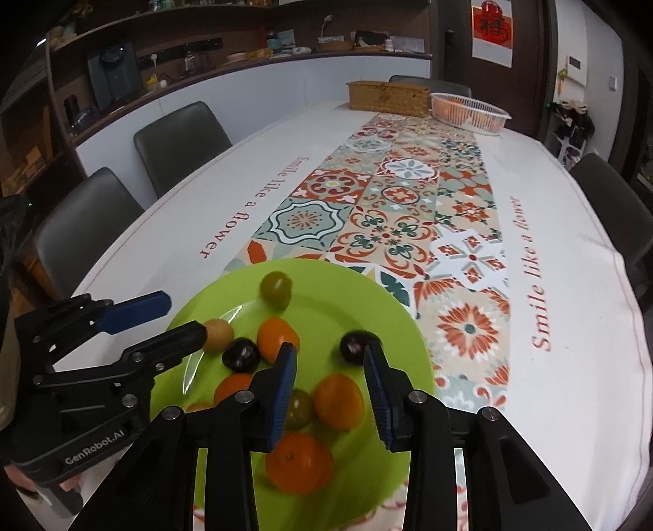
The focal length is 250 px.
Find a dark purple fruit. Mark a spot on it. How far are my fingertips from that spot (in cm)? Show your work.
Where the fingertips would meet: at (332, 350), depth ≈ 12.9 cm
Dark purple fruit: at (354, 342), depth ≈ 16.7 cm
Ahead = object depth − fingertip depth = 16.7 − 12.9 = 3.8 cm
Right of the fingertips ≈ 1.5 cm
Down from the fingertips ≈ 0.5 cm
Total distance = √(ahead² + right² + down²) = √(3.8² + 1.5² + 0.5²) = 4.1 cm
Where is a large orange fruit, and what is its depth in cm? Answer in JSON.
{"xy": [300, 465], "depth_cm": 10.6}
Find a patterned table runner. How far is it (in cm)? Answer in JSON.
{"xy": [400, 207], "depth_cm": 29.8}
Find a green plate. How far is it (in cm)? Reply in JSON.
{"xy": [334, 301], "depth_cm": 20.0}
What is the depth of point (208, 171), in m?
0.452
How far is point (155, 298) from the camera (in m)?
0.140
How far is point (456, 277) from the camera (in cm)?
22.4
